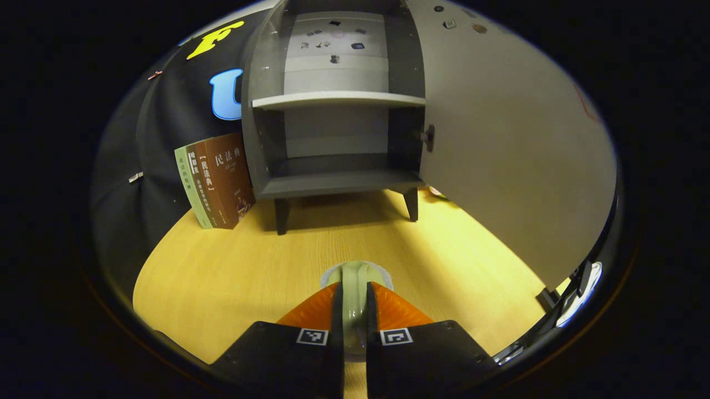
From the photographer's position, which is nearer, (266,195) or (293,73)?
(266,195)

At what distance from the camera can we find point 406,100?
27.9cm

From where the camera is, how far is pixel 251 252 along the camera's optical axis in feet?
1.10

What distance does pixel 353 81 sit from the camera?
469 millimetres

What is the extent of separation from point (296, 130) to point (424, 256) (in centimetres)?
55.2

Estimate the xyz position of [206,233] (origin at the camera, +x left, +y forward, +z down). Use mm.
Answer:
(428, 379, 104)

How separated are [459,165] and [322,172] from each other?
29.6 centimetres

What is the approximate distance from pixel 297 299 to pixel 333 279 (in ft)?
0.53

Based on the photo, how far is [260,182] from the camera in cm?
32.1

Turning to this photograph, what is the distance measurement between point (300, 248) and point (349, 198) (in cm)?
25.2

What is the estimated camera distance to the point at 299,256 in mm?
336

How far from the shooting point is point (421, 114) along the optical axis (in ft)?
1.11

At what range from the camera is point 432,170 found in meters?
0.31

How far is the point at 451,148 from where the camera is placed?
250mm

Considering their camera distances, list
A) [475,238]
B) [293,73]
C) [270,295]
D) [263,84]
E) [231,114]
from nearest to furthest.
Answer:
[270,295] < [263,84] < [475,238] < [293,73] < [231,114]

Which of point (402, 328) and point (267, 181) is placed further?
point (267, 181)

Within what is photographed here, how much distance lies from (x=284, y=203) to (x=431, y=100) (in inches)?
15.49

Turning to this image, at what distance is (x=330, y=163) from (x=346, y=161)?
0.153 ft

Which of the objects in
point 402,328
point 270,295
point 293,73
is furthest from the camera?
point 293,73

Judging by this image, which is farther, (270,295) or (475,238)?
(475,238)

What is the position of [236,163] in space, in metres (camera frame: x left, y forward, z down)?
(0.338, 0.424, -0.129)

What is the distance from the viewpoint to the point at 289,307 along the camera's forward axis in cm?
22.8

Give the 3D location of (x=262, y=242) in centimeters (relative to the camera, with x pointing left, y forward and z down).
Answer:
(21.4, 36.9, 10.7)
